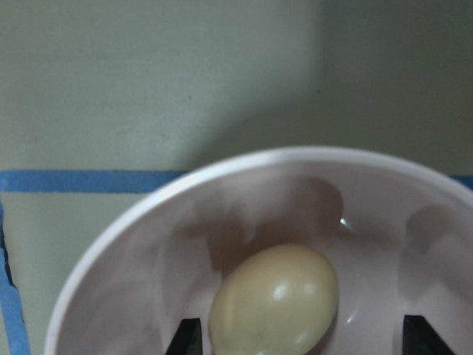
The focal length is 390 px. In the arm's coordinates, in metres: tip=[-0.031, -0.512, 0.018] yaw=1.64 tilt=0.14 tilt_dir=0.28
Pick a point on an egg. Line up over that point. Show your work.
Egg: at (274, 318)
Spot straight below the gripper: (300, 332)
Offset right in the image ≈ -0.012 m
Offset up in the image ≈ 0.017 m
Image right, in the arm's axes = (cos(yaw), sin(yaw)) = (cos(1.64), sin(1.64)) = (-0.069, 0.998)
Image up, in the arm's axes = (-sin(yaw), cos(yaw)) = (-0.998, -0.069)
Move = offset right × image right + offset up × image up = -0.012 × (-0.069, 0.998) + 0.017 × (-0.998, -0.069) = (-0.016, -0.013) m
Target = tip + move = (-0.031, -0.512) + (-0.016, -0.013) = (-0.047, -0.525) m
Distance to move = √((-0.016)² + (-0.013)²) = 0.021 m
Already lined up (within 0.02 m)? 0.021 ≥ 0.02, so no
